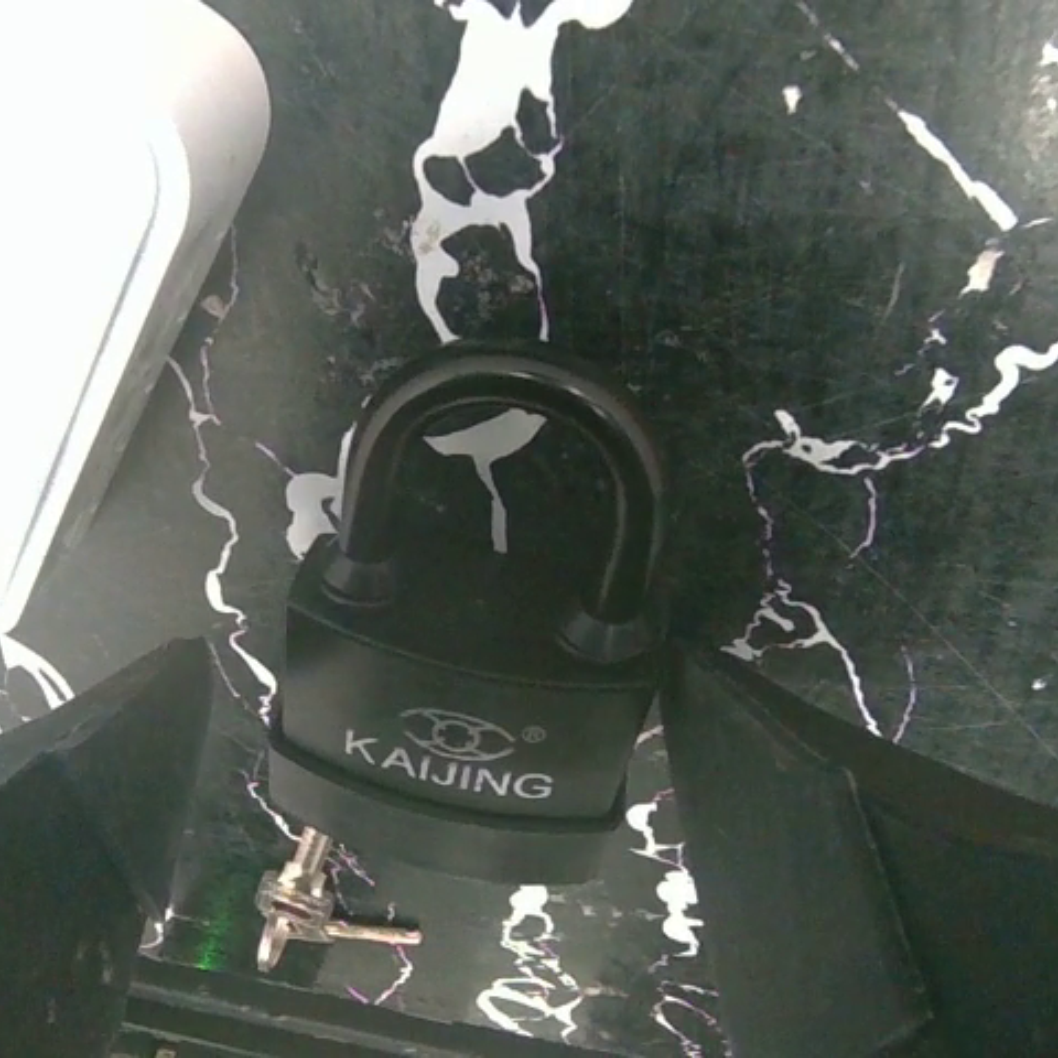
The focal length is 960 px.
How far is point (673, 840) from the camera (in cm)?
18.5
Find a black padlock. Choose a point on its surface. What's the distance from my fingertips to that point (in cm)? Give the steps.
Where the fingertips would meet: pixel (396, 652), depth ≈ 14.9 cm
Black padlock: pixel (474, 671), depth ≈ 12.7 cm
Ahead = object depth − fingertip depth = 12.7 − 14.9 = -2.2 cm
Right of the fingertips ≈ 1.2 cm
Down from the fingertips ≈ 0.0 cm
Total distance = √(ahead² + right² + down²) = √((-2.2)² + 1.2² + 0.0²) = 2.5 cm
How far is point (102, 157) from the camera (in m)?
0.094
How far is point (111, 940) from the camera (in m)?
0.106
